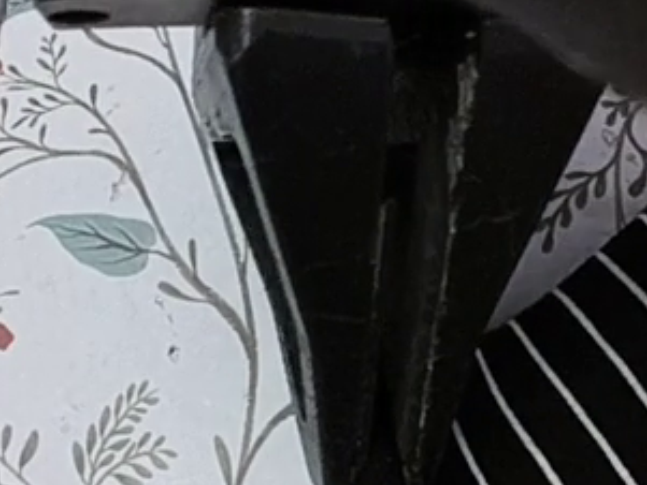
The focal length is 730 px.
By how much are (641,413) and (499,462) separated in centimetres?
2.8

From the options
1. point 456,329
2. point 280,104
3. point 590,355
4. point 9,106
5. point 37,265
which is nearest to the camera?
point 280,104

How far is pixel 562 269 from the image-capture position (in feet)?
0.481

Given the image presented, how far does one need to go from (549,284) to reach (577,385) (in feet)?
0.082

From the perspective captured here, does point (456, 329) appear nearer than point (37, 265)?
Yes

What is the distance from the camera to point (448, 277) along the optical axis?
0.321ft

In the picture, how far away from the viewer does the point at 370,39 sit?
0.262 ft

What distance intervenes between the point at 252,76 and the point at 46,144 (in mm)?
119

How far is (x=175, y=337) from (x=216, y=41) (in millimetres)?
83

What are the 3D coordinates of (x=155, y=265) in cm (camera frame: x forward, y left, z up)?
(15.9, 3.7, -0.5)

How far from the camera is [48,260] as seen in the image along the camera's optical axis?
0.162 metres

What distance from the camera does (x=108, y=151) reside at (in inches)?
6.92

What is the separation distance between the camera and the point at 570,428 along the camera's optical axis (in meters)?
0.124

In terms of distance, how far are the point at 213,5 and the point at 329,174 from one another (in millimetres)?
24

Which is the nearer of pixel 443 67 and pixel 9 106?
pixel 443 67

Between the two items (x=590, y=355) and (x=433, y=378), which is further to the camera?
(x=590, y=355)

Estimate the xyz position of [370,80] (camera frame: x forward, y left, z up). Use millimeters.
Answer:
(82, -5, 18)

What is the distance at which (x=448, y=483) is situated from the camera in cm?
12.2

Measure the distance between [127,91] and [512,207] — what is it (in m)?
0.123

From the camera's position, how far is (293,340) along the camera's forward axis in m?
0.103

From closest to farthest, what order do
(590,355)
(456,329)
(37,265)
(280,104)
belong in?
(280,104)
(456,329)
(590,355)
(37,265)

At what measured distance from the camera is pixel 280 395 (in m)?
0.141

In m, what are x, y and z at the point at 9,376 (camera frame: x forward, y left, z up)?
(0.150, 0.069, -0.029)
